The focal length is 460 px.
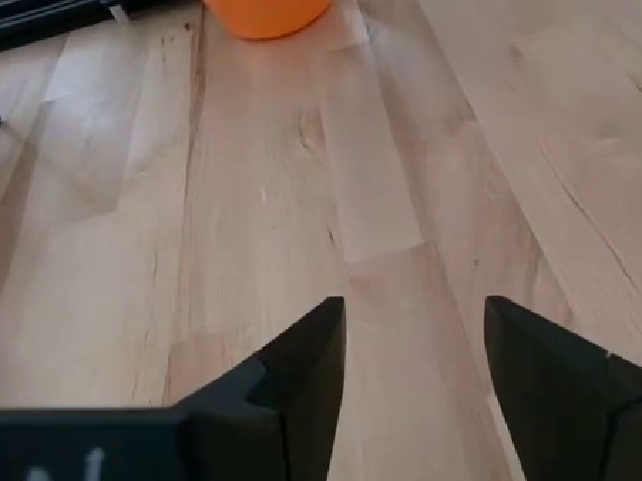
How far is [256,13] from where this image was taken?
14.18 inches

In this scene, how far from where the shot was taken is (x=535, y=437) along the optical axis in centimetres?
7.6

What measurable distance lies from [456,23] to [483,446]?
291mm

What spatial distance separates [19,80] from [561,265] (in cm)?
49.3

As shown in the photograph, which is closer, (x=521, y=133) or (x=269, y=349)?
(x=269, y=349)

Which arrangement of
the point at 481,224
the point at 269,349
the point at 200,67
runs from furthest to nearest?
the point at 200,67 > the point at 481,224 > the point at 269,349

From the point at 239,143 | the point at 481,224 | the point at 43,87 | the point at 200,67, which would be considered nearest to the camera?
the point at 481,224

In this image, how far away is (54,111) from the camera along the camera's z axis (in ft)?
1.335

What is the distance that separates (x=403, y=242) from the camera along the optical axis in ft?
0.764

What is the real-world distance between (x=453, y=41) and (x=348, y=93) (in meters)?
0.085

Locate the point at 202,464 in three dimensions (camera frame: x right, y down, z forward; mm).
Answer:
(-10, 19, 39)

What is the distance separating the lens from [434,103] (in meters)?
0.286

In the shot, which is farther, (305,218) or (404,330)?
(305,218)

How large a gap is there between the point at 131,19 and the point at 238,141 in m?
0.253

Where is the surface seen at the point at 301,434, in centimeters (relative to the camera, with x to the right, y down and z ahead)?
(-0.3, 2.8, 6.8)

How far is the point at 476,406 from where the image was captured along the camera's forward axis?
17.8 centimetres

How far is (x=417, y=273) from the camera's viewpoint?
0.725 feet

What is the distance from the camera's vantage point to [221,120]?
0.338 m

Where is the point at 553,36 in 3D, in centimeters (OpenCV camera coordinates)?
(15.6, -13.8, 29.2)

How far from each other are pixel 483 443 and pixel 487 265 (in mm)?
80

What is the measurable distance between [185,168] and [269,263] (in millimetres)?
109

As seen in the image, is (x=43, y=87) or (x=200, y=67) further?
(x=43, y=87)

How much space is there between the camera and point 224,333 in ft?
0.768
